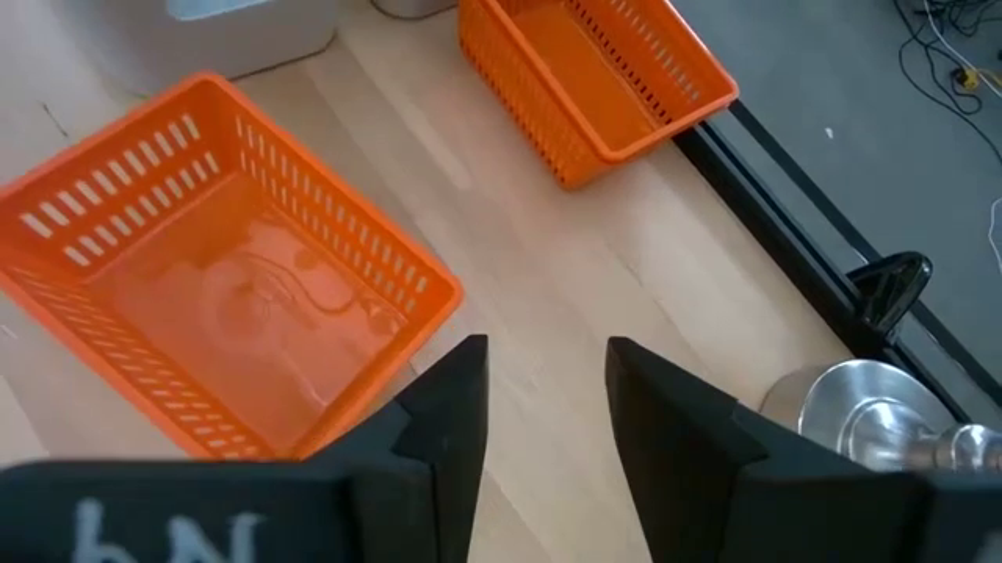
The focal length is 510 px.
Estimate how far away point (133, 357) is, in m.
0.203
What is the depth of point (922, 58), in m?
2.041
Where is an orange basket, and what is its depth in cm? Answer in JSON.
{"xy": [224, 280], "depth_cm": 24.9}
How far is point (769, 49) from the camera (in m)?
1.787
